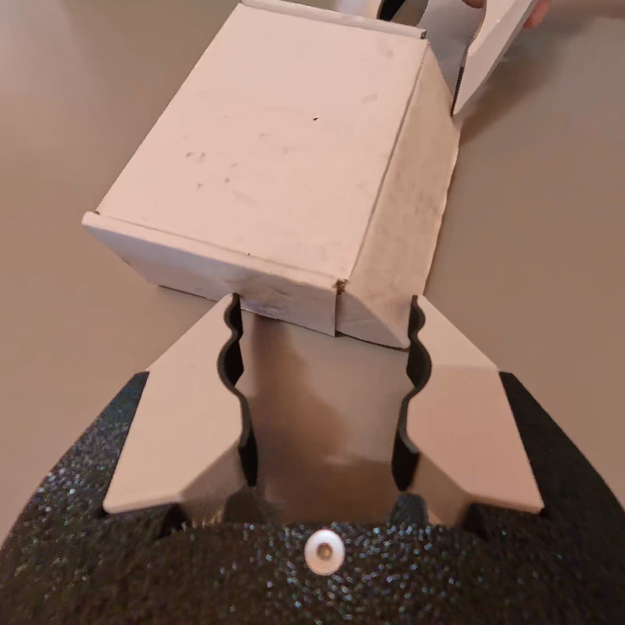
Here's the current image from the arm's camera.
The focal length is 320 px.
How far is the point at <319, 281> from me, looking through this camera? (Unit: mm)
around 120 millimetres
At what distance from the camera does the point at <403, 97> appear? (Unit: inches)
around 6.1 inches
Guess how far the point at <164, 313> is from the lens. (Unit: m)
around 0.176 metres
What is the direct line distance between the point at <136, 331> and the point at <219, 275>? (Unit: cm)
around 6.6 centimetres
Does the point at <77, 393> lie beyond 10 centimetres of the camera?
yes
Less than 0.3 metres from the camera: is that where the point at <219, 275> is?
yes
